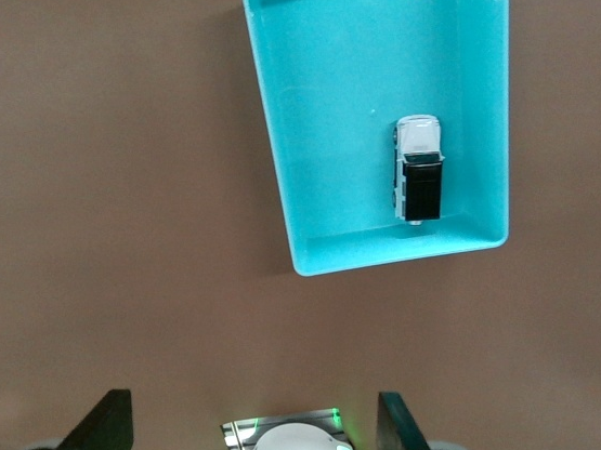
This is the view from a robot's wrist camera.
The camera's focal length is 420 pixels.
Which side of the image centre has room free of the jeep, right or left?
left

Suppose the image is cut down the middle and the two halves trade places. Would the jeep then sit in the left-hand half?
yes

